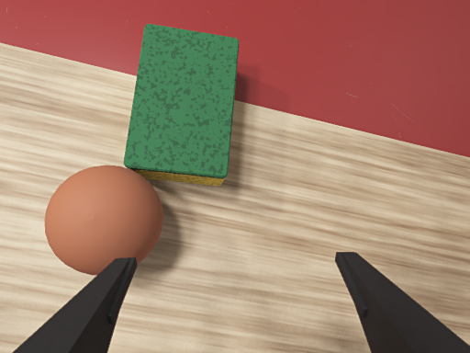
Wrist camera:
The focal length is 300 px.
Prompt: how far left-right is the sponge relative to the hand
a: 3.3 cm to the right
b: 3.3 cm to the left
Response: b

Prompt: hand lined up w/ the ball to within 5 cm?
a: Yes
b: No
Response: b

Prompt: Is the gripper to the left of the spot at x=95, y=163 in the image?
a: No
b: Yes
Response: a

Prompt: Required end-effector translation to the spot at x=361, y=343?
a: 9.6 cm to the left, 13.8 cm up, 6.4 cm forward
b: 9.6 cm to the right, 13.8 cm up, 6.4 cm forward
c: 9.6 cm to the left, 13.8 cm down, 6.4 cm forward
d: 9.6 cm to the right, 13.8 cm down, 6.4 cm forward
Response: d

Prompt: If the end effector wanted to touch the spot at x=211, y=95, how should it shift along each of its own axes?
a: 1.4 cm to the left, 3.5 cm down, 12.2 cm forward
b: 1.4 cm to the left, 3.5 cm up, 12.2 cm forward
Response: b

Prompt: If I want the jaws centered on the sponge vertically in the wrist view, how far up or down do I go?
a: 2.9 cm up
b: 2.9 cm down
Response: a

